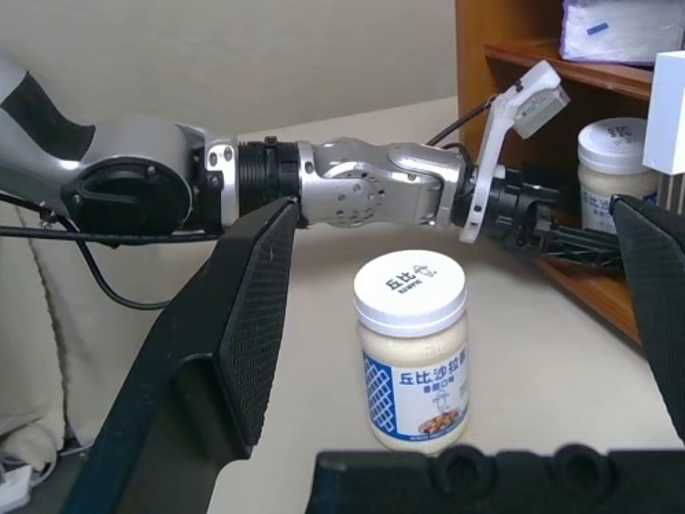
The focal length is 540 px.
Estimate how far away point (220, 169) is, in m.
0.330
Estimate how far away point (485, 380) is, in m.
0.330
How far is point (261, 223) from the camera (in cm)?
9.4
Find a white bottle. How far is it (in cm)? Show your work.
Position in the image: (411, 294)
Edge pixels: (364, 353), (466, 350)
Apparent size = sqrt((466 - 364)**2 + (353 - 350)**2) = 102 px
Physical size ~ 4.9 cm
Depth = focal length * physical size / apparent size = 540 * 4.9 / 102 = 25.9 cm
